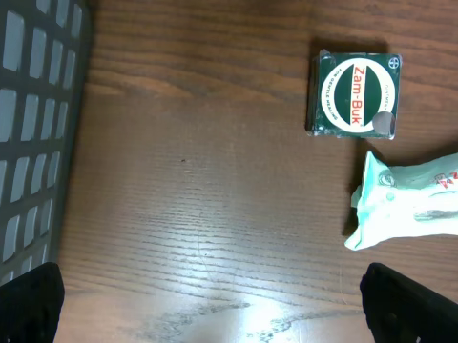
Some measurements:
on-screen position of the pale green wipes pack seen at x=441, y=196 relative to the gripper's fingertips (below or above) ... Above.
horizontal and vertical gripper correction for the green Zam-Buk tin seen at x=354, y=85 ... 11.0 centimeters right and 2.9 centimeters up.
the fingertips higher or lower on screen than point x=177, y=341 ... Higher.
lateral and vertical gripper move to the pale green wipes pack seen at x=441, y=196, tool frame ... 17.1 centimeters right and 4.3 centimeters down.
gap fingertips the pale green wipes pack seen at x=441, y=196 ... 21.5 centimeters.
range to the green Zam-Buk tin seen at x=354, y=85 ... 23.3 centimeters.
